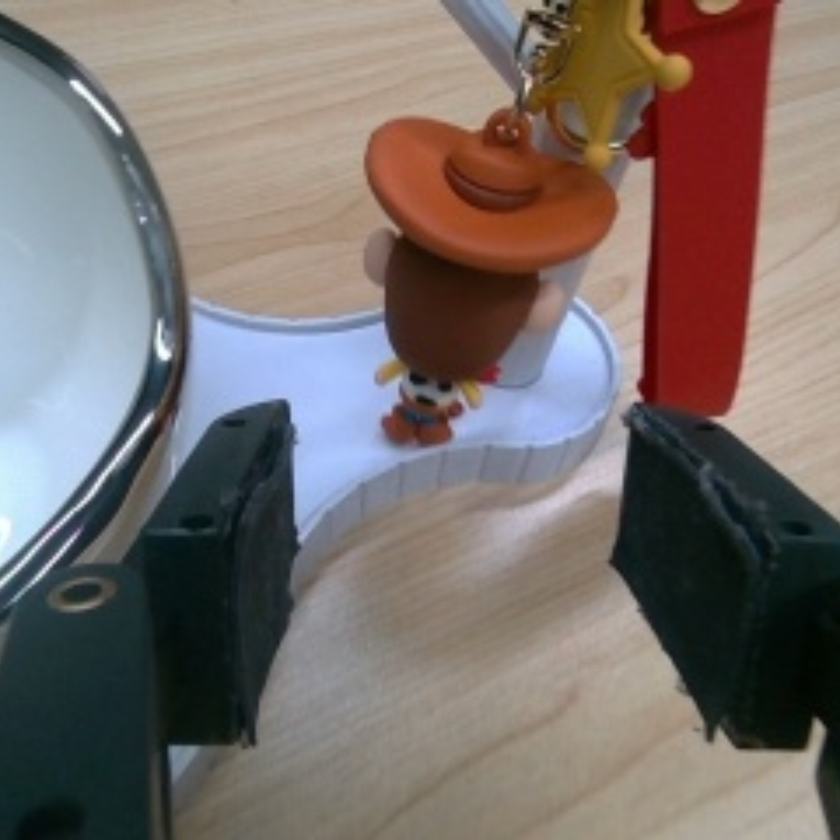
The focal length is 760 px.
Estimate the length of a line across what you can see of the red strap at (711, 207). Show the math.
True size: about 1.7 cm
Endpoints: (655, 206), (757, 208)
Size in the image = sqrt((757 - 655)^2 + (208 - 206)^2) = 102 px
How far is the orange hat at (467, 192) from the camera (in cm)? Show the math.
True size: about 3.9 cm
Endpoints: (372, 192), (610, 192)
Size in the image = 610 - 372 = 238 px
Depth = focal length * true size / size in the image = 760 * 3.9 / 238 = 12.5 cm
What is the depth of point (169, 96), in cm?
26.5
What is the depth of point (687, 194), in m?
0.122
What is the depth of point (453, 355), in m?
0.137
